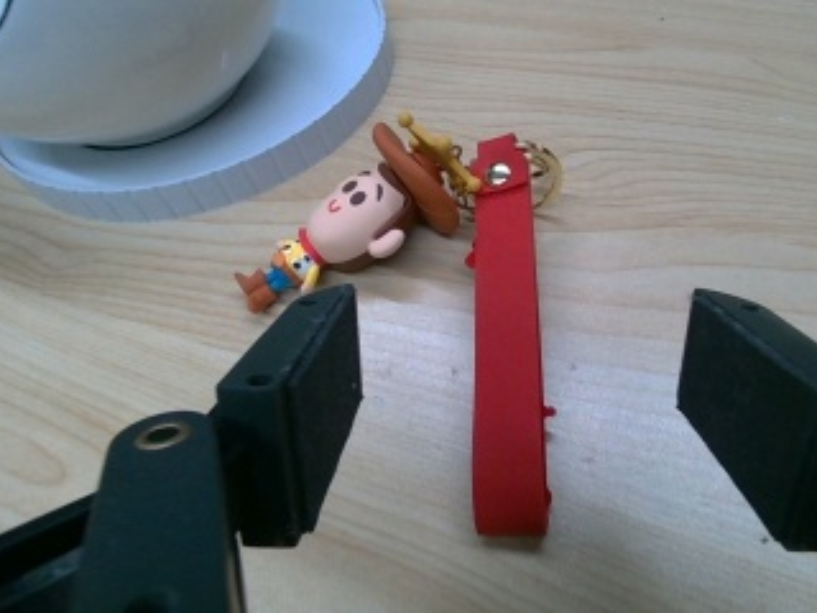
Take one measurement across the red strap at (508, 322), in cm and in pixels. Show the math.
Real span ≈ 10.8 cm
Edge pixels: (505, 136), (513, 532)
Span in pixels = √((513 - 505)² + (532 - 136)²) = 396 px
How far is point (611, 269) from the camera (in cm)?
17.4
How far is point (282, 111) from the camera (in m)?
0.207
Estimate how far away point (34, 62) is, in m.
0.147
